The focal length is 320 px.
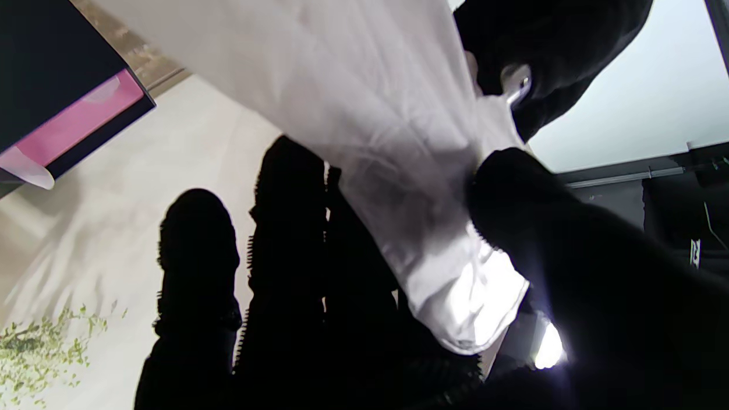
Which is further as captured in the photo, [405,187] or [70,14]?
[70,14]

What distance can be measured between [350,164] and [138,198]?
60.8 centimetres

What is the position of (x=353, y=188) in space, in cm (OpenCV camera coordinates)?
(-0.3, -0.5, 8.9)

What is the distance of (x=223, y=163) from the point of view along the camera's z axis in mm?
636

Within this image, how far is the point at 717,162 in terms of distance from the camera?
98.65 inches

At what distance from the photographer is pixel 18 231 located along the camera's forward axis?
45.2 centimetres

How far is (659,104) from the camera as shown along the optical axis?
214.5 cm

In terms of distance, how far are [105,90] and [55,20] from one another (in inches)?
2.83

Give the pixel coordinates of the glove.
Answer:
(372, 113)

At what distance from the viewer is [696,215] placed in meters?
2.41

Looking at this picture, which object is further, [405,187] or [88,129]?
[88,129]

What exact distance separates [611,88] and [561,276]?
103.14 inches

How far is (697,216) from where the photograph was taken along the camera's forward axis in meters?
2.40

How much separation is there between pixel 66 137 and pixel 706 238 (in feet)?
11.37

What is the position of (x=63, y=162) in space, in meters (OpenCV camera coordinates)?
(-0.301, -0.042, 0.305)

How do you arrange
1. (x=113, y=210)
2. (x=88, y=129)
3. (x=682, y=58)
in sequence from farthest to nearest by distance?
(x=682, y=58)
(x=113, y=210)
(x=88, y=129)

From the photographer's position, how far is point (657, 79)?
199.0cm

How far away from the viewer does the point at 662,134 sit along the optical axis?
2.37 metres
